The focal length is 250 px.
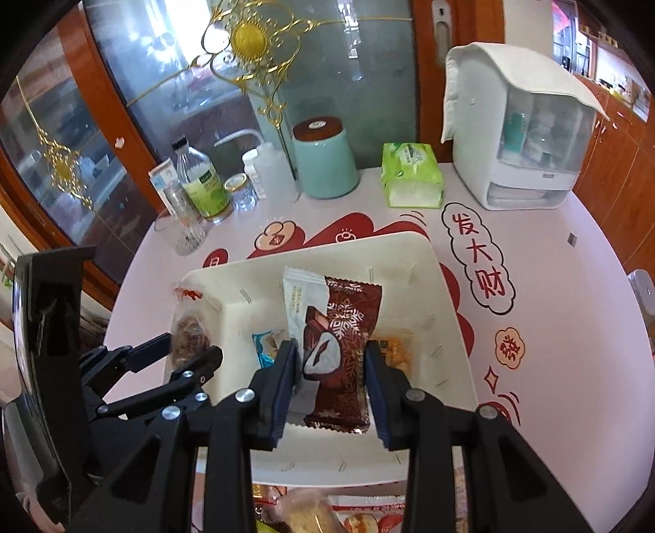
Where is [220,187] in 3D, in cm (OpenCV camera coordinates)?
(-21.5, -18.9, 44.0)

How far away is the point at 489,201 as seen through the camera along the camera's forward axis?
14.20 inches

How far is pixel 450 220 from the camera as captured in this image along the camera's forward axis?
14.94 inches

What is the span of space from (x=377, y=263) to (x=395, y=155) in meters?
0.23

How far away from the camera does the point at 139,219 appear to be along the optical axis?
47.03 inches

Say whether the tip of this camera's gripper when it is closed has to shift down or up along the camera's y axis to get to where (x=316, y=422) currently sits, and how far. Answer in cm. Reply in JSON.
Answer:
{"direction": "down", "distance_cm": 2.9}

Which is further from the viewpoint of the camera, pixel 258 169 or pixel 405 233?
pixel 258 169

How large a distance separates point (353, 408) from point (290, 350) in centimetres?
4.0

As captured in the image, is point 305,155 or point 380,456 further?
point 305,155

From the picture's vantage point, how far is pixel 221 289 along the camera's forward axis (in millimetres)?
329

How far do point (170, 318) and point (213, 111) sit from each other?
0.41m

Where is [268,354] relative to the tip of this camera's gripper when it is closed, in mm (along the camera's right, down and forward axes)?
(-71, 47, 149)

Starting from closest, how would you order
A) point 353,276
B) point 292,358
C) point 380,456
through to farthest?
point 292,358, point 380,456, point 353,276

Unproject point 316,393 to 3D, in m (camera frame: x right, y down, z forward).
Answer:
(-0.006, 0.050, 0.105)

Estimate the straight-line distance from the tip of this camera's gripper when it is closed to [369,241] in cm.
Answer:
17.3

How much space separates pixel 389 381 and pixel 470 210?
0.41m

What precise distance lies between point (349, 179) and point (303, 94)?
0.646 feet

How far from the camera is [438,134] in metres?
0.43

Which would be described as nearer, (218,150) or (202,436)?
(202,436)

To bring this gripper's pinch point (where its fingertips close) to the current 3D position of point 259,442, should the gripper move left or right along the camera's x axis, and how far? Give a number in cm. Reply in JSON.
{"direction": "left", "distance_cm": 2.2}

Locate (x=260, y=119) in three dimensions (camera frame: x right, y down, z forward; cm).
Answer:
(-13.6, -32.5, 41.3)

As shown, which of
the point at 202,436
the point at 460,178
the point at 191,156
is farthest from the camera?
the point at 460,178

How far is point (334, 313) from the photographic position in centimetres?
11.6

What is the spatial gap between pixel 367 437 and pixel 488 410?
21.7 centimetres

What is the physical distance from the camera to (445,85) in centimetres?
33.1

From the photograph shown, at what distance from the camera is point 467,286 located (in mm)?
312

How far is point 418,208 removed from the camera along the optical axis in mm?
405
